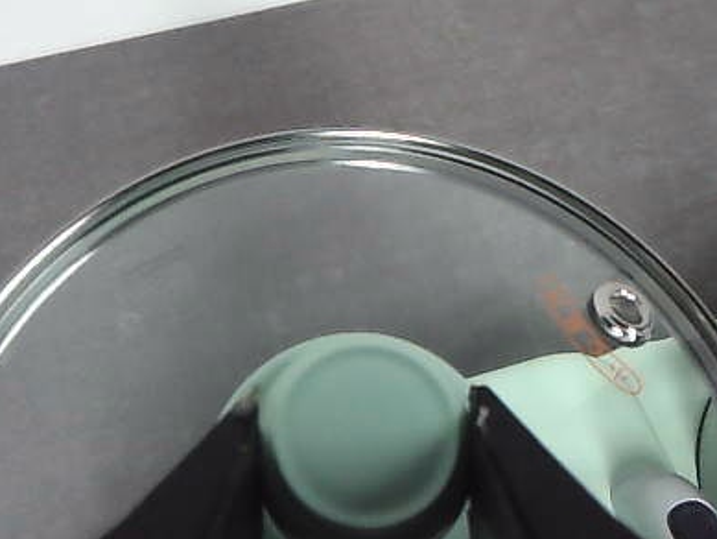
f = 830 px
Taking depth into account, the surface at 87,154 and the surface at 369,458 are 17.6 inches apart.
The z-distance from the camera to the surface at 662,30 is 21.9 inches.
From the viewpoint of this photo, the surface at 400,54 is 21.6 inches away.
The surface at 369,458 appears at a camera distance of 4.3 inches.
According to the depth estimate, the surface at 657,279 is 7.0 inches from the camera.
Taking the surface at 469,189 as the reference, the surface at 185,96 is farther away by 13.7 inches.
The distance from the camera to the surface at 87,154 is 20.2 inches.
